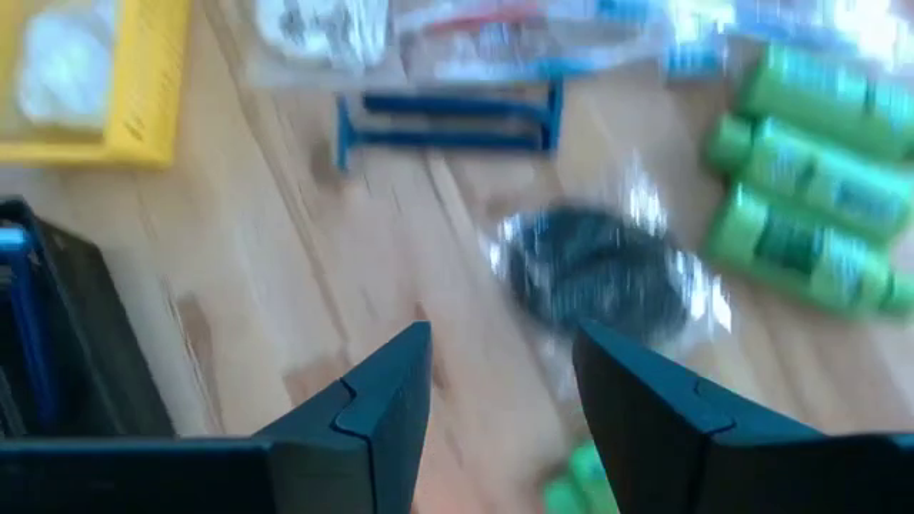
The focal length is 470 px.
Compute the distance along the gripper's forward axis from the finger tips to the small bright green bottle located at 854,192. I need it in mm.

117 mm

How far is the small bright green bottle located at 854,192 laterally from where the fingertips are? I need it in mm.

Right by 170 mm

In the wrist-mounted camera's picture, how far above or below the tool's aim does the small bright green bottle located at 854,192 appear? I need it in mm.

Up by 9 mm

